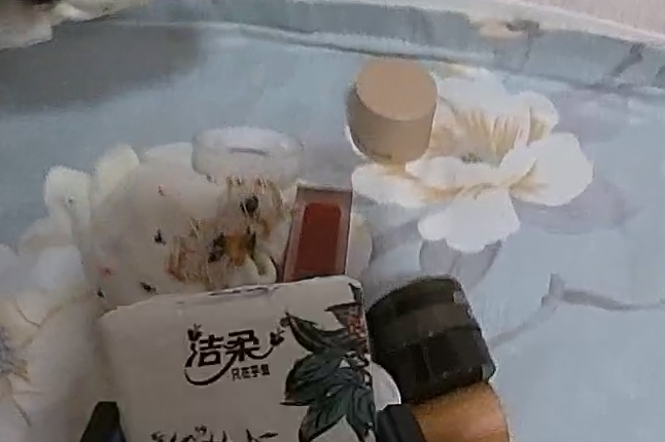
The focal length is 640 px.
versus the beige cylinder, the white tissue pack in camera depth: closer
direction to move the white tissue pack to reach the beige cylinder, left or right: right
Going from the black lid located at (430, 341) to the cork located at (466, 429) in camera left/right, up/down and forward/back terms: 0.009 metres to the right, 0.024 metres down and 0.011 metres back.
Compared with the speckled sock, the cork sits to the right in the photo.
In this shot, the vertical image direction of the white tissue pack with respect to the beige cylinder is down.
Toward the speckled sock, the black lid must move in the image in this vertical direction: up.
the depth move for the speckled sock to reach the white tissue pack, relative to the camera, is closer
